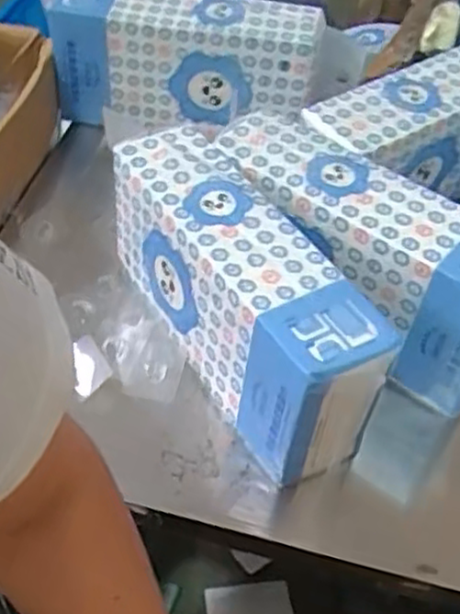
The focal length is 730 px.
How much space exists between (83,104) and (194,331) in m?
0.393

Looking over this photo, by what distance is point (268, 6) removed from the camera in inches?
33.90

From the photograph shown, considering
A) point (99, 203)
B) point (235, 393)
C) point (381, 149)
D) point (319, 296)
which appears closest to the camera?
point (319, 296)

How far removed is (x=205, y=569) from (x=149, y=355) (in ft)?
2.622

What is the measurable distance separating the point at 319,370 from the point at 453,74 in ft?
1.473

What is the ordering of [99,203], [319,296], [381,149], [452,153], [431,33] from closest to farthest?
[319,296]
[381,149]
[452,153]
[99,203]
[431,33]

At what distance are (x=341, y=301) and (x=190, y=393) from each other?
0.661 feet

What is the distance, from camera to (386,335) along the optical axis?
1.822 feet

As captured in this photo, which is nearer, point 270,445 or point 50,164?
point 270,445

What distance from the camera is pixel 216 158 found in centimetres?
68.1

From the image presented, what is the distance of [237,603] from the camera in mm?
1338

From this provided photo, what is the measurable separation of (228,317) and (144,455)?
15.1 centimetres

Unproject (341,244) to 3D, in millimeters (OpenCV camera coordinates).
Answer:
(99, -55, 660)

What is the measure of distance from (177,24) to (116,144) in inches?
8.55

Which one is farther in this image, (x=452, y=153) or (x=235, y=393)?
(x=452, y=153)

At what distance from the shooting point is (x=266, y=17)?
33.03 inches

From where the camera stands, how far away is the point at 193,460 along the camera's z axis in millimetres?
645

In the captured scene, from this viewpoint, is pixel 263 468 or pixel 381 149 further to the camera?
pixel 381 149

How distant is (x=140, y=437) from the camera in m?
0.653

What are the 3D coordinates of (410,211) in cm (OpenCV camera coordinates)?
(16.0, -8.4, 65.7)

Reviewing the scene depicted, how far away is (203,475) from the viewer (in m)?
0.639

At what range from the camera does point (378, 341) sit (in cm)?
55.0

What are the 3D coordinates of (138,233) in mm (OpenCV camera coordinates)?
(-88, -70, 697)
